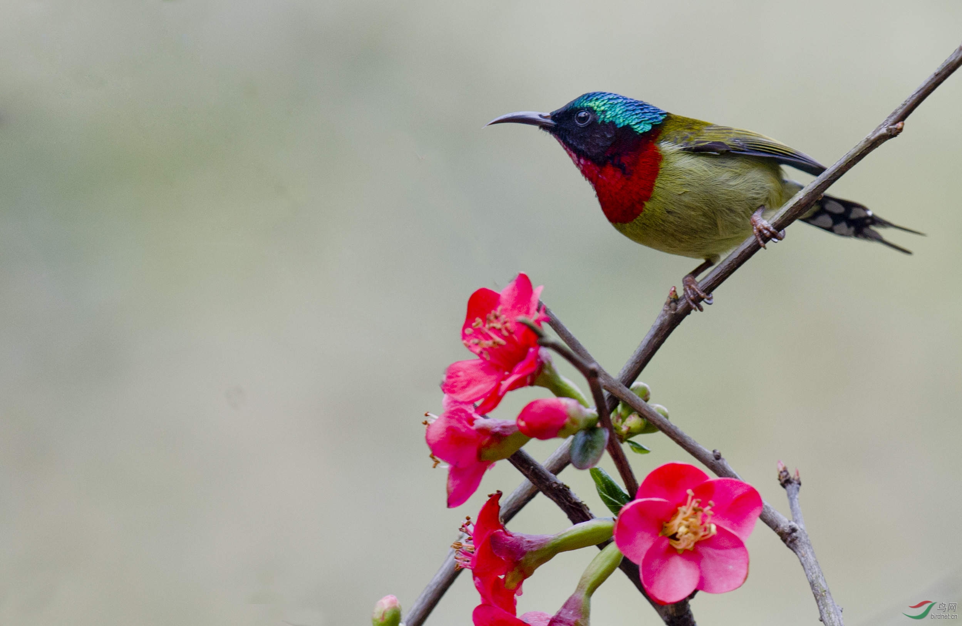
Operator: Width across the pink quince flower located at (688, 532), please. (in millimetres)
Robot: It measures about 33 millimetres.
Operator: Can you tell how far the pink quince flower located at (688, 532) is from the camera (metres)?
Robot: Depth: 0.216 metres.
